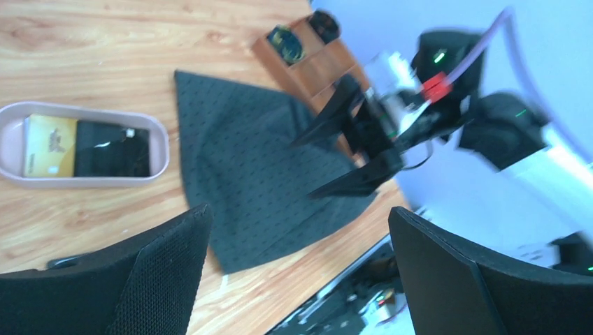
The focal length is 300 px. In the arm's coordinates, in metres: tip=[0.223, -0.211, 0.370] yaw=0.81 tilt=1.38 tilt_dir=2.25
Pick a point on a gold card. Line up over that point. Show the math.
Gold card: at (49, 145)
Going straight down, the gripper lands at: (152, 278)
Offset right in the image ≈ -0.162 m
Offset up in the image ≈ 0.145 m
Image right, in the arm's axes = (cos(yaw), sin(yaw)) = (cos(0.81), sin(0.81)) = (0.689, 0.724)
Image up, in the arm's axes = (-sin(yaw), cos(yaw)) = (-0.724, 0.689)
Move = offset right * image right + offset up * image up = -0.162 * (0.689, 0.724) + 0.145 * (-0.724, 0.689) = (-0.217, -0.017) m
New position = tip + move = (0.223, -0.211) + (-0.217, -0.017) = (0.006, -0.228) m
Distance to move = sqrt((-0.217)^2 + (-0.017)^2) = 0.218 m
Lined up to begin with (within 0.02 m)? 0.218 >= 0.02, so no
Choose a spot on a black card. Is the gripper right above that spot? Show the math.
Black card: at (112, 150)
Going straight down, the gripper lands at: (152, 278)
Offset right in the image ≈ -0.095 m
Offset up in the image ≈ 0.161 m
Image right, in the arm's axes = (cos(yaw), sin(yaw)) = (cos(0.81), sin(0.81)) = (0.689, 0.724)
Image up, in the arm's axes = (-sin(yaw), cos(yaw)) = (-0.724, 0.689)
Move = offset right * image right + offset up * image up = -0.095 * (0.689, 0.724) + 0.161 * (-0.724, 0.689) = (-0.182, 0.042) m
New position = tip + move = (0.223, -0.211) + (-0.182, 0.042) = (0.041, -0.169) m
Distance to move = sqrt((-0.182)^2 + 0.042^2) = 0.187 m
Lined up (within 0.02 m)? 0.187 >= 0.02, so no
